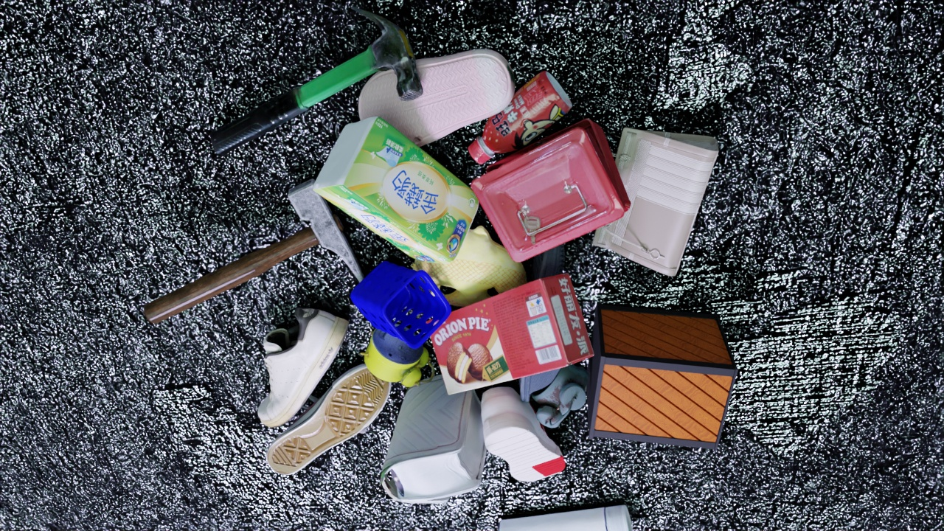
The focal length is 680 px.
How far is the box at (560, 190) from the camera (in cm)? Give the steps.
Opposite edges: (489, 220), (615, 162)
Real span across the view: about 17.4 cm
Span in pixels = sqrt((615 - 489)^2 + (220 - 162)^2) = 139 px
Distance from the camera = focal length * real span / span in pixels = 680 * 17.4 / 139 = 85.1 cm
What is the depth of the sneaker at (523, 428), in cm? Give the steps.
Opposite edges: (485, 391), (543, 478)
Real span across the view: about 16.6 cm
Span in pixels = sqrt((543 - 485)^2 + (478 - 391)^2) = 105 px
Distance from the camera = focal length * real span / span in pixels = 680 * 16.6 / 105 = 107.5 cm
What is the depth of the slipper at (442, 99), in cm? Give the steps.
Opposite edges: (359, 117), (510, 70)
Real span across the view: about 20.0 cm
Span in pixels = sqrt((510 - 359)^2 + (117 - 70)^2) = 158 px
Distance from the camera = focal length * real span / span in pixels = 680 * 20.0 / 158 = 86.1 cm
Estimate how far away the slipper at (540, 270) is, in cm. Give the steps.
Opposite edges: (549, 250), (537, 391)
Real span across the view: about 20.3 cm
Span in pixels = sqrt((549 - 537)^2 + (391 - 250)^2) = 142 px
Distance from the camera = focal length * real span / span in pixels = 680 * 20.3 / 142 = 97.2 cm
